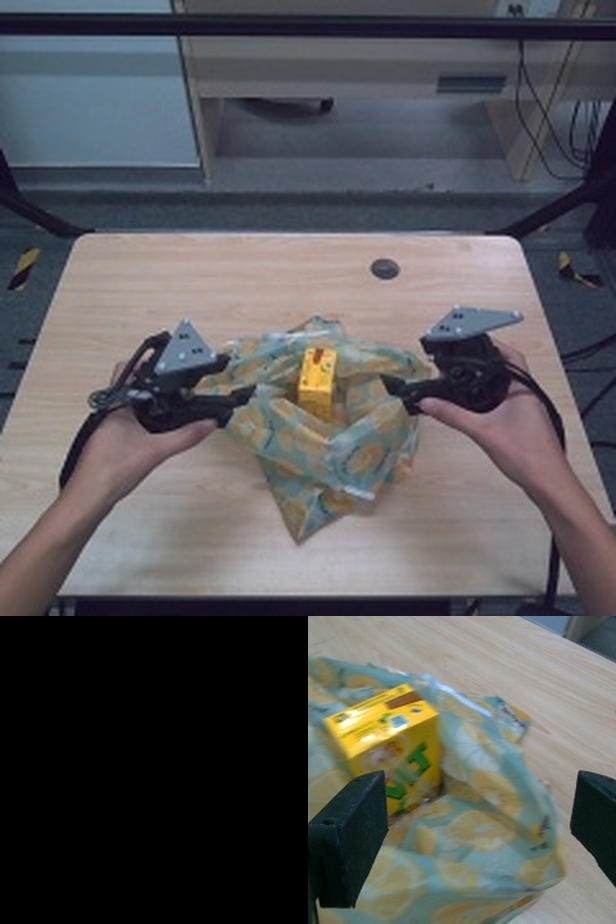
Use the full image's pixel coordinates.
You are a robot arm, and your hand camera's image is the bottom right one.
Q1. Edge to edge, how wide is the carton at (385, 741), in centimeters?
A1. 6.3 centimeters

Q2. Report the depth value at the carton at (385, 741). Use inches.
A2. 6.8 inches

